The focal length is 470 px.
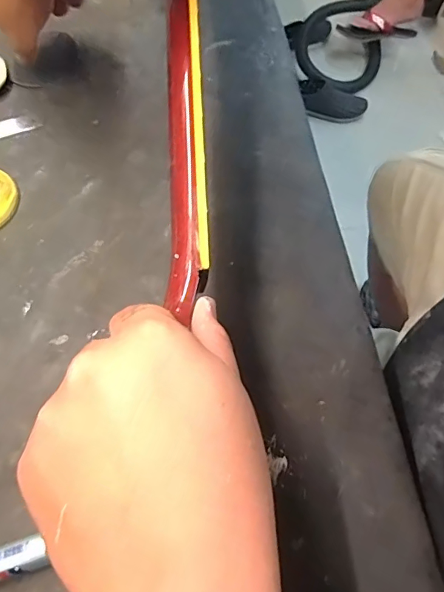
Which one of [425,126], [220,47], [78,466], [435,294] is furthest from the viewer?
[425,126]

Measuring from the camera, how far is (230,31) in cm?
47.5

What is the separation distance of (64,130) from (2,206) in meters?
0.096

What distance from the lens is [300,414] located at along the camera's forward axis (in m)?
0.304

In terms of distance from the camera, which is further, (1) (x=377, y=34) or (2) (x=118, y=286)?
(1) (x=377, y=34)

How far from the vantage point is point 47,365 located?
0.307m

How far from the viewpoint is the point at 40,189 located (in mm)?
374

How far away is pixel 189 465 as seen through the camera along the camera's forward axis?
164mm

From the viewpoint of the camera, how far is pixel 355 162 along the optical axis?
145.6cm

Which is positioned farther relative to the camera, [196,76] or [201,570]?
[196,76]

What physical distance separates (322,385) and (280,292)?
0.073 metres

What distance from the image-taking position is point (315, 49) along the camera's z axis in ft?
5.445

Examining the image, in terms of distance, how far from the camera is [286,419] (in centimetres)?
30.2

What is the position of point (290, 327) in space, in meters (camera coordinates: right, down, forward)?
(0.047, 0.022, 0.333)

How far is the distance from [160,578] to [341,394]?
0.627 ft

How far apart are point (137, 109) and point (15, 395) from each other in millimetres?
271

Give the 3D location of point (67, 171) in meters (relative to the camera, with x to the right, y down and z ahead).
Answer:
(-0.129, -0.103, 0.384)

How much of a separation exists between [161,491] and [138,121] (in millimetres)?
343

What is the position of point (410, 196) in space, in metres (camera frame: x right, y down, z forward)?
(0.262, -0.140, 0.677)

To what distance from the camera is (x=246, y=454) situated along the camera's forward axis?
177 mm

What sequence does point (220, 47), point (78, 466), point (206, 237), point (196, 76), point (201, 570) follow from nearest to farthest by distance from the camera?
1. point (201, 570)
2. point (78, 466)
3. point (206, 237)
4. point (196, 76)
5. point (220, 47)

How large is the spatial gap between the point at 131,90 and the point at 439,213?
435mm

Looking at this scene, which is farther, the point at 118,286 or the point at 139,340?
the point at 118,286
